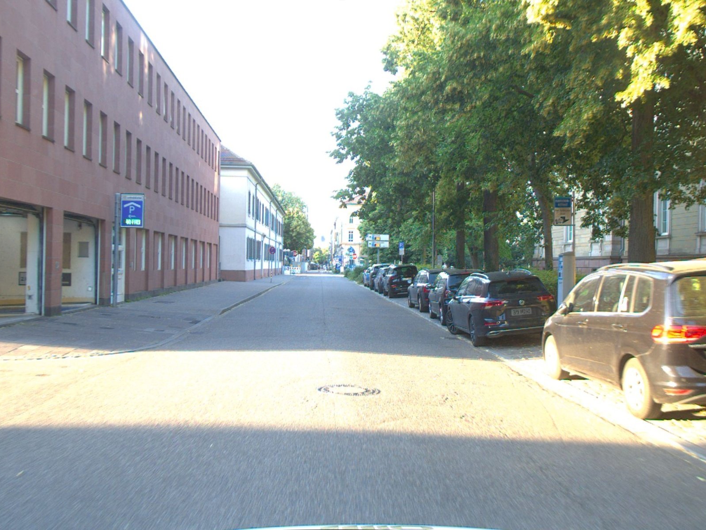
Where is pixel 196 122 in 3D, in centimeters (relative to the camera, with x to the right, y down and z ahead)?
(-845, -732, 3816)

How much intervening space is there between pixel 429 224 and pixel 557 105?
3089 cm

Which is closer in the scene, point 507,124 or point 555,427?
point 555,427

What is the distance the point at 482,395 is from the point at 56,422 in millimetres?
4902

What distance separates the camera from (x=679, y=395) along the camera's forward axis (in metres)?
7.28

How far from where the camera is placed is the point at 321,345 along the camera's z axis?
522 inches

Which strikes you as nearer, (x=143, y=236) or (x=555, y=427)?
(x=555, y=427)

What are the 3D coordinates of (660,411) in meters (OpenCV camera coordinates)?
(3.32, 1.50, 7.76)

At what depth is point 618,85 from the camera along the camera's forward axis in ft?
48.5

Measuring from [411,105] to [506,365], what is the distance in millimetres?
6461

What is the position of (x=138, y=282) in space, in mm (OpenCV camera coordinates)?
(-7895, 601, 26071)

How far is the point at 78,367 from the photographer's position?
10098mm

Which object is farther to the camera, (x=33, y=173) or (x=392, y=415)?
(x=33, y=173)

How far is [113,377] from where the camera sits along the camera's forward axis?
928 centimetres

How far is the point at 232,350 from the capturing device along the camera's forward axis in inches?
495

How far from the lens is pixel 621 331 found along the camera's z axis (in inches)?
326

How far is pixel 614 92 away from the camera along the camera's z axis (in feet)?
48.0

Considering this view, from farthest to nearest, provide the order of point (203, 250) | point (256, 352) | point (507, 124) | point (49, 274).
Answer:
point (203, 250)
point (507, 124)
point (49, 274)
point (256, 352)

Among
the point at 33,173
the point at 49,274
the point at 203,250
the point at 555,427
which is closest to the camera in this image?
the point at 555,427

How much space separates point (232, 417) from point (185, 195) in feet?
96.5

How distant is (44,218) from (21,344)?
5479mm

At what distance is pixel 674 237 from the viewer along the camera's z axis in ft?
128

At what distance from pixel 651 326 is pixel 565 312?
256cm
